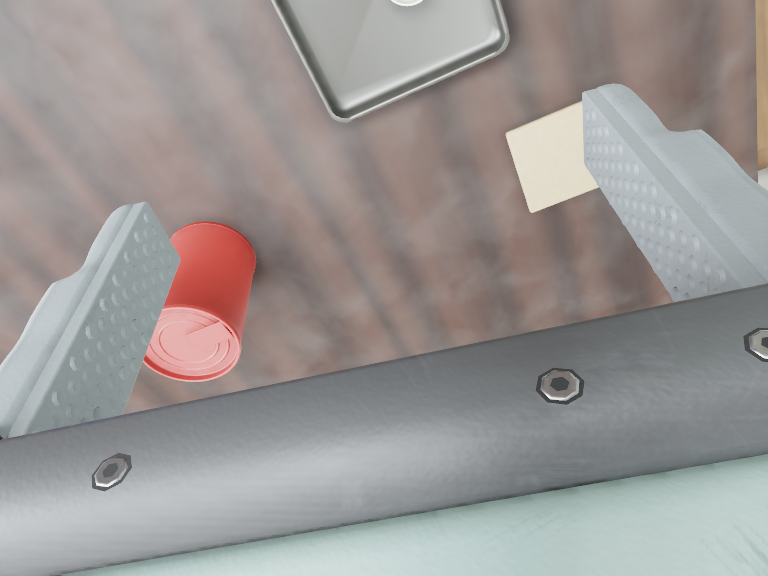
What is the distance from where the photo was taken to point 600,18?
32.9 centimetres

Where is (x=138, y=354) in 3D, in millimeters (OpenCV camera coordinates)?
(-55, 15, 131)

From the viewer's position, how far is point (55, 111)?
0.341 meters

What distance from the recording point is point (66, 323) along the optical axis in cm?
11.5

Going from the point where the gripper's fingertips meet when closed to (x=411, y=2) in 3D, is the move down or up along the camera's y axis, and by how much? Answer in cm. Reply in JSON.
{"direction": "up", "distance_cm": 12.0}

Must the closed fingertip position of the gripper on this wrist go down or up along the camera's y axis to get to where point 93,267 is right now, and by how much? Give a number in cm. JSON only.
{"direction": "down", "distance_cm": 2.3}

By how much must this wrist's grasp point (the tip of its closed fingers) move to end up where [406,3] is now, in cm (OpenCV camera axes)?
(1.7, -11.9, 14.9)

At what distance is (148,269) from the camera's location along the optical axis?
0.467ft

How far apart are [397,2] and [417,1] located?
0.034 ft

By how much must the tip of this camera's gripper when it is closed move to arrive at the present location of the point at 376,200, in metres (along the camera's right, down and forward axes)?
(0.000, -0.032, 0.243)

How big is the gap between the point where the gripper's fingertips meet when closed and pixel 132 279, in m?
0.061

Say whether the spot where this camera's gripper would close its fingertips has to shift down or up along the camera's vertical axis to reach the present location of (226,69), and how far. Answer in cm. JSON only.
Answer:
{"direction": "up", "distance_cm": 9.8}

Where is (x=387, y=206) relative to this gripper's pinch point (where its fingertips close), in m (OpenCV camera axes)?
(0.007, -0.028, 0.246)

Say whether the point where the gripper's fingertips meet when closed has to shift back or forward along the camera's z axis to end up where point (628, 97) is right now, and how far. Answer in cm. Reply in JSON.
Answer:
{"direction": "back", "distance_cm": 2.2}

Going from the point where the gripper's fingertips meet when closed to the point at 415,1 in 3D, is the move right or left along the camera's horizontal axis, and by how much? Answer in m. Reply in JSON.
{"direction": "right", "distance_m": 0.021}

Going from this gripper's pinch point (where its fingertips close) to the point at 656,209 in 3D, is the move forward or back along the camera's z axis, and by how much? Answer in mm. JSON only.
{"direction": "back", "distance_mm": 46}

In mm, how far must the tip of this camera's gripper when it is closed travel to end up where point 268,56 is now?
216

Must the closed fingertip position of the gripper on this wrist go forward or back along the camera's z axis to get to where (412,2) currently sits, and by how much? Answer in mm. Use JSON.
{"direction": "forward", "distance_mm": 149}
